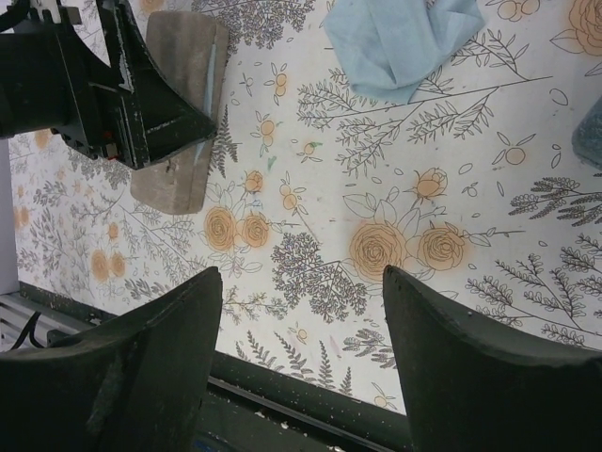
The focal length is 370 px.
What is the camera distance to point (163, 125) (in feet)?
0.876

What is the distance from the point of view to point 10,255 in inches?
25.33

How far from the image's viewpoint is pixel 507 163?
0.654ft

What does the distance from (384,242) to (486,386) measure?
0.179 metres

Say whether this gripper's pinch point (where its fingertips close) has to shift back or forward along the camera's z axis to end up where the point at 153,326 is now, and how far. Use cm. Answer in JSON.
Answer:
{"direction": "back", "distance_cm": 6.3}

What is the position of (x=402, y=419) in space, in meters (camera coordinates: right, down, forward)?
(0.065, 0.127, 0.245)

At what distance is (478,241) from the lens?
21.1cm

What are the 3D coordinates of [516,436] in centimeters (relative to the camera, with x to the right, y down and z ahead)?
(3.5, 3.4, 6.0)

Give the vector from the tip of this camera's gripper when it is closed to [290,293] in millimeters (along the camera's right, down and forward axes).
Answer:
(-10, 30, 139)

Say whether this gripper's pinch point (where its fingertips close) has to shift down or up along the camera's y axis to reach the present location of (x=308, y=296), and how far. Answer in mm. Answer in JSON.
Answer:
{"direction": "down", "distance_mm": 31}

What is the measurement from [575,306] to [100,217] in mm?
459

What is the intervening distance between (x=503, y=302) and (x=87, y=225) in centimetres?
45.8

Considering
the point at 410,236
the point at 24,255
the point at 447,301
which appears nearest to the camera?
the point at 447,301

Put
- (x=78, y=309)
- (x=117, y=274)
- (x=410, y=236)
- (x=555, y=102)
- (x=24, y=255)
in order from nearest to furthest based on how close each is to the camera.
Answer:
(x=555, y=102), (x=410, y=236), (x=117, y=274), (x=78, y=309), (x=24, y=255)

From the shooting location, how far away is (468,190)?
0.211 metres

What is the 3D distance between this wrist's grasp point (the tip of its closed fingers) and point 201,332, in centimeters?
4.6

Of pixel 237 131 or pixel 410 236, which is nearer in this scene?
pixel 410 236

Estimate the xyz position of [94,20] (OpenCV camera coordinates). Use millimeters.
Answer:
(-236, -235, 409)

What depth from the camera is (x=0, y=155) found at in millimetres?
601

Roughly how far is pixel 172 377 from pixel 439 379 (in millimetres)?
67

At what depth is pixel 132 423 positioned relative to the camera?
7.3 cm

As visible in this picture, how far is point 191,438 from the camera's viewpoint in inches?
4.33

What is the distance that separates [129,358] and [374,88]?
8.18 inches

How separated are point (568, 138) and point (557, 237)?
5.0cm

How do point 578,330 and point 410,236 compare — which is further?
point 410,236

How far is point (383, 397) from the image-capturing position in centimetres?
25.1

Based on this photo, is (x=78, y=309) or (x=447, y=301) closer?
(x=447, y=301)
